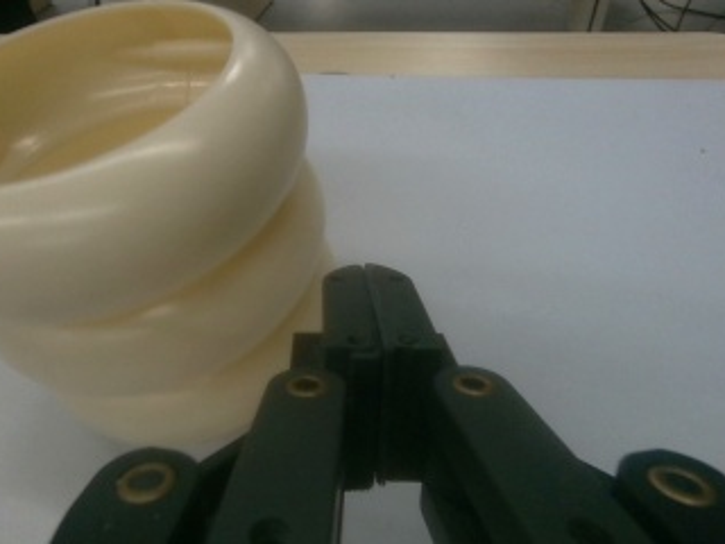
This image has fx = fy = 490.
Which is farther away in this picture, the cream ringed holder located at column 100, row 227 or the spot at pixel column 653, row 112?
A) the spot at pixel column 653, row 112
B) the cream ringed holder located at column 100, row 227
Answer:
A
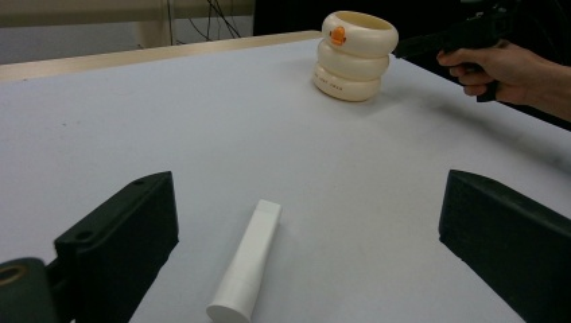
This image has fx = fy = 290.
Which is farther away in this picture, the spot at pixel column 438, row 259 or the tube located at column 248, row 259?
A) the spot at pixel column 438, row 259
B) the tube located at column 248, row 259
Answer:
A
